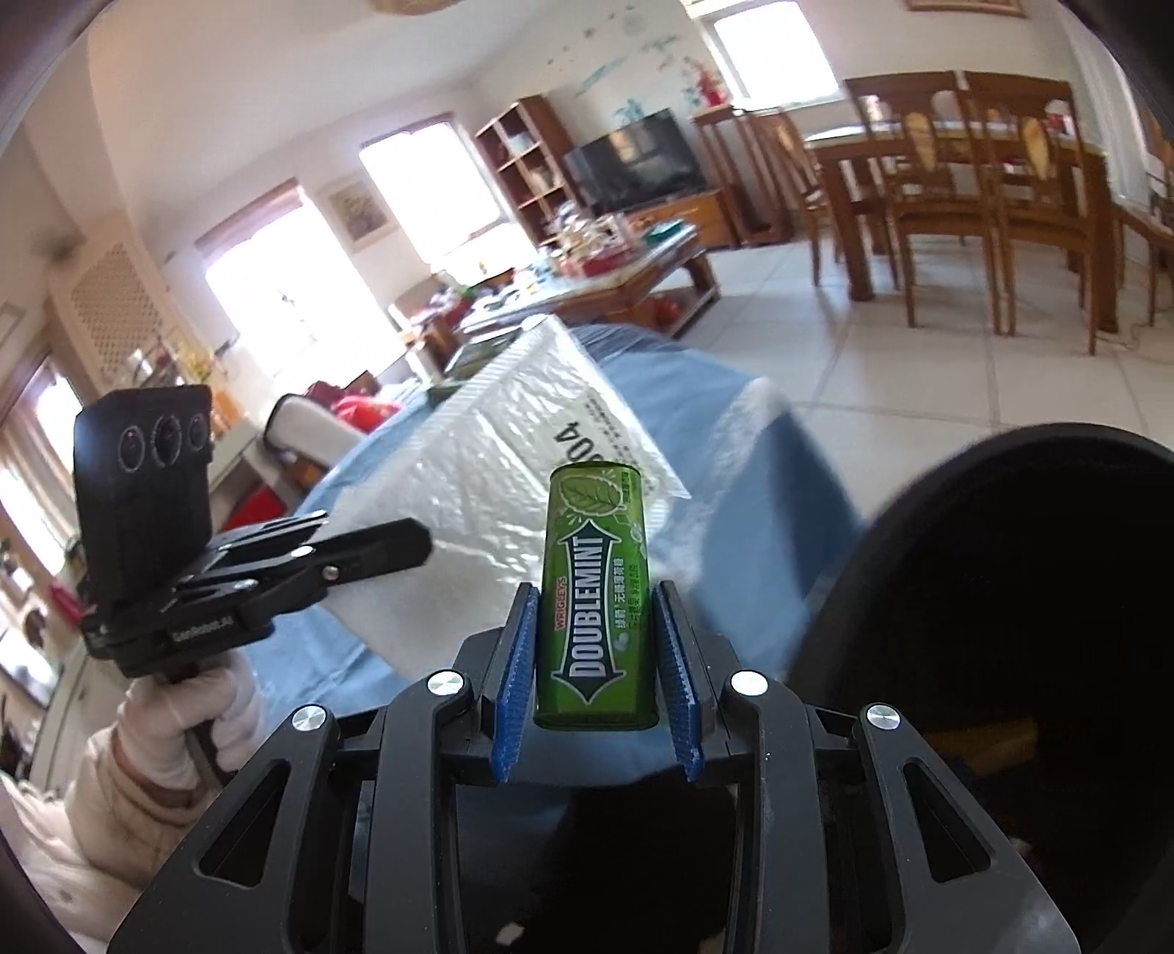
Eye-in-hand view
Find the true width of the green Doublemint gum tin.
About 0.028 metres, judging by the image.
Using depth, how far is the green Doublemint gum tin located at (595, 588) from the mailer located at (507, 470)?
Roughly 0.065 metres in a straight line.
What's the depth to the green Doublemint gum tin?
Looks like 0.113 metres.
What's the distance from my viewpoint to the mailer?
It's about 0.161 metres away.
